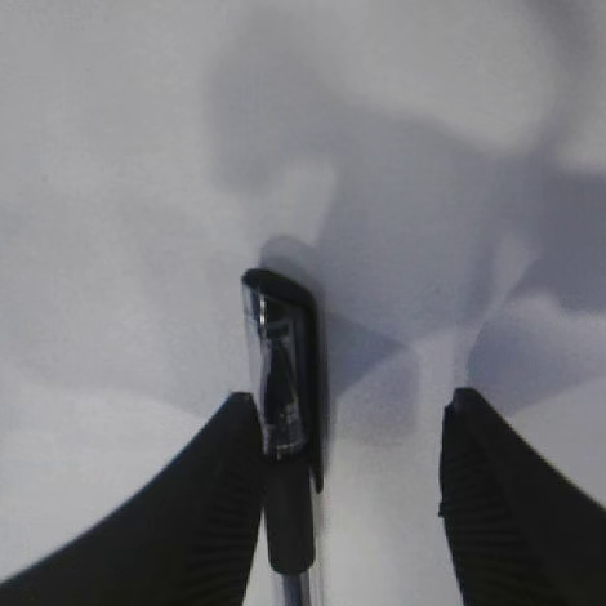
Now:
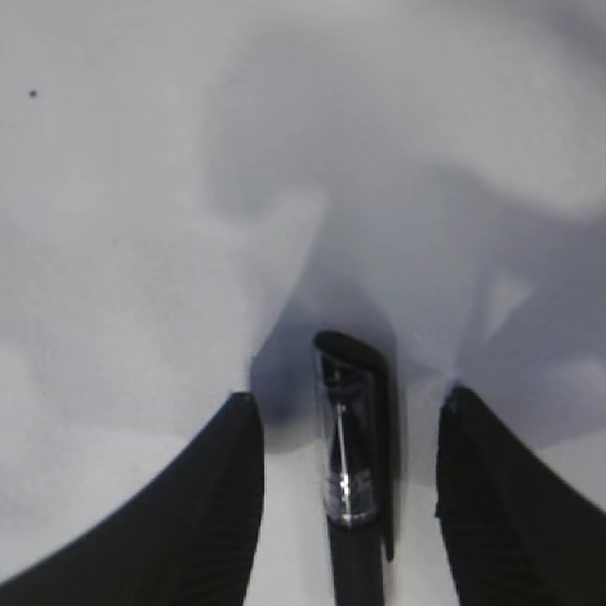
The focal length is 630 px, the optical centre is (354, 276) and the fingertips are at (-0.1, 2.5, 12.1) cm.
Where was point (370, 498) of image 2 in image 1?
[299, 429]
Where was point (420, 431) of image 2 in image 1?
[350, 363]
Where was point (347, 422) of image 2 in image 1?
[278, 356]
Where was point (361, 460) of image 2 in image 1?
[290, 393]
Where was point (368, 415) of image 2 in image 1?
[296, 349]
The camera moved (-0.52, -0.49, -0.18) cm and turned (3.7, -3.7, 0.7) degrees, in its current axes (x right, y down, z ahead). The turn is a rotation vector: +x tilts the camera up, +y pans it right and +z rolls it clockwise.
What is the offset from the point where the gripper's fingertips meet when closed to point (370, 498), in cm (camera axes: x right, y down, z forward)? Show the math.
Match in image 1: (299, 429)
Lens distortion: small
Corrected for the turn = (299, 429) rotated by (-3.7, 3.7, -0.7) degrees = (341, 473)
Shift in x = 341 − 370 = -29 px
Pixels from centre = 341 − 354 = -13 px
Depth = (focal length × move right − pixels from centre × move ahead) / shift = (630 × (-0.52) − (-13) × (-0.18)) / (-29) = (-327.6 − 2.34) / (-29) = -329.94 / (-29) = 11.4 cm
Right of the camera = (x − centre x) × depth / focal length = (370 − 354) × 11.4 / 630 = 0.3 cm
Down from the camera = (y − centre y) × depth / focal length = (498 − 276) × 11.4 / 630 = 4.0 cm
From the fingertips = (right, down, depth) − fingertips = (0.3, 4.0, 11.4) − (-0.1, 2.5, 12.1) = (0.4, 1.5, -0.7) cm
Would the fingertips close on that exact spot? maybe
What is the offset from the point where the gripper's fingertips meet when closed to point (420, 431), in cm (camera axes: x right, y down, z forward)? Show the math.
Match in image 1: (350, 363)
Lens distortion: small
Corrected for the turn = (350, 363) rotated by (-3.7, 3.7, -0.7) degrees = (392, 405)
Shift in x = 392 − 420 = -28 px
Pixels from centre = 392 − 354 = 38 px
Depth = (focal length × move right − pixels from centre × move ahead) / shift = (630 × (-0.52) − 38 × (-0.18)) / (-28) = (-327.6 − (-6.84)) / (-28) = -320.76 / (-28) = 11.5 cm
Right of the camera = (x − centre x) × depth / focal length = (420 − 354) × 11.5 / 630 = 1.2 cm
Down from the camera = (y − centre y) × depth / focal length = (431 − 276) × 11.5 / 630 = 2.8 cm
From the fingertips = (right, down, depth) − fingertips = (1.2, 2.8, 11.5) − (-0.1, 2.5, 12.1) = (1.3, 0.3, -0.6) cm
Would the fingertips close on that exact spot? yes
